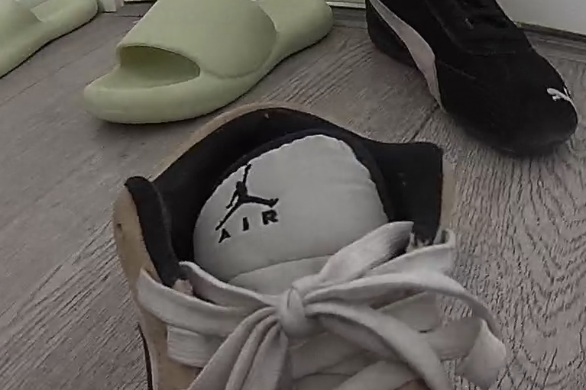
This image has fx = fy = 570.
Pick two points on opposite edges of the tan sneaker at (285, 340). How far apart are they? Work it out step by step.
Actual size ≈ 7.9 cm
Edges: (145, 340), (499, 340)
Size in the image = 499 - 145 = 354 px
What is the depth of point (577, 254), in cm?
26.6
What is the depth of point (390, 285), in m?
0.112
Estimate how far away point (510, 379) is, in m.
0.215
